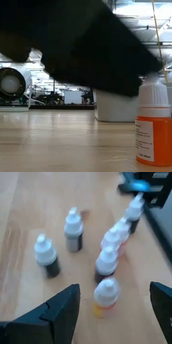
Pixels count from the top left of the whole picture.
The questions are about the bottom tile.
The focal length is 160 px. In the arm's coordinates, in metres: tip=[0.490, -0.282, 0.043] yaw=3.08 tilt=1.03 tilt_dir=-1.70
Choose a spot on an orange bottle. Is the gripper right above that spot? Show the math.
Orange bottle: pixel (104, 297)
Where the gripper would land: (114, 286)
Gap right in the picture ~ -0.007 m
Gap up in the picture ~ -0.005 m
Picture right, in the arm's axes = (cos(yaw), sin(yaw)) = (cos(3.08), sin(3.08)) = (-0.998, 0.062)
Picture up, in the arm's axes = (-sin(yaw), cos(yaw)) = (-0.062, -0.998)
Move = gap right * picture right + gap up * picture up = -0.007 * (-0.998, 0.062) + (-0.005) * (-0.062, -0.998) = (0.007, 0.005) m
Target = tip + move = (0.490, -0.282) + (0.007, 0.005) = (0.497, -0.277) m
Length of the move = sqrt(0.007**2 + 0.005**2) = 0.009 m
Lined up (within 0.02 m)? 0.009 < 0.02, so yes
